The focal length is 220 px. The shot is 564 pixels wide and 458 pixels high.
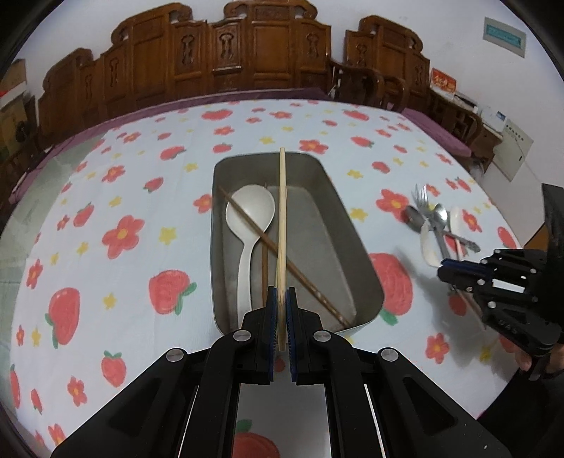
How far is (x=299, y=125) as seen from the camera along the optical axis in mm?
426

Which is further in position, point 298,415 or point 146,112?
point 146,112

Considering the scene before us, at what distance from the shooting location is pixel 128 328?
160mm

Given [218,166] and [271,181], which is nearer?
[218,166]

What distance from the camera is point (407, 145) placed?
17.14 inches

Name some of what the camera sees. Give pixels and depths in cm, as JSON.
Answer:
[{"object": "metal tray", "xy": [356, 246], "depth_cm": 18.1}, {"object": "white spoon", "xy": [258, 205], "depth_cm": 23.1}, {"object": "pale wooden chopstick", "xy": [282, 211], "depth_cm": 17.0}]

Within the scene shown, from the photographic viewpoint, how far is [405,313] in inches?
7.42

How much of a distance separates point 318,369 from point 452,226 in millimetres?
330

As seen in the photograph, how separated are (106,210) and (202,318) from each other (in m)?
0.242

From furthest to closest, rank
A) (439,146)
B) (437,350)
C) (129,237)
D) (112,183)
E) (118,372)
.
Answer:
(439,146)
(112,183)
(129,237)
(437,350)
(118,372)

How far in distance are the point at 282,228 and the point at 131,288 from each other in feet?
0.568

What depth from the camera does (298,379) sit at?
6.5 cm

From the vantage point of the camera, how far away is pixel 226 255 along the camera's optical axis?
218mm

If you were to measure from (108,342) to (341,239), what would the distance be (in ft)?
0.862

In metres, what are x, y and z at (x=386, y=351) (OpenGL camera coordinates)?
(0.039, -0.042, -0.066)

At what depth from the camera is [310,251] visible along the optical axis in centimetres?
22.8

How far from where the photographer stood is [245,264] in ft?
0.612

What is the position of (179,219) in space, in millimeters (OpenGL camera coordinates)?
(-127, 25, -247)
